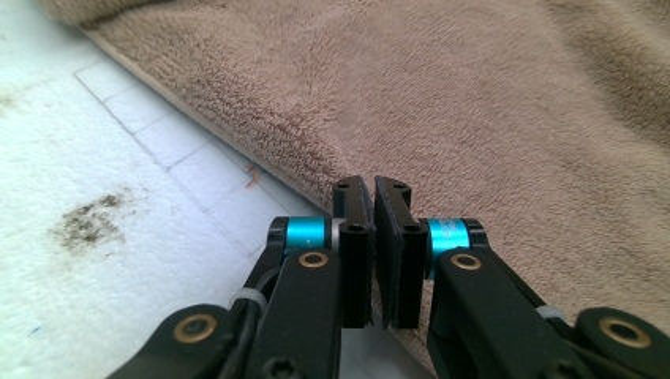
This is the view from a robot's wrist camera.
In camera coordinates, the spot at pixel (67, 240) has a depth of 11.0 centimeters.
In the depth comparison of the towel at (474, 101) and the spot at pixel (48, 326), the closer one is the spot at pixel (48, 326).
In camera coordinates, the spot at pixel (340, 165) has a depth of 11.5 centimeters.
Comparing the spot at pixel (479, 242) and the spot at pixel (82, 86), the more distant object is the spot at pixel (82, 86).
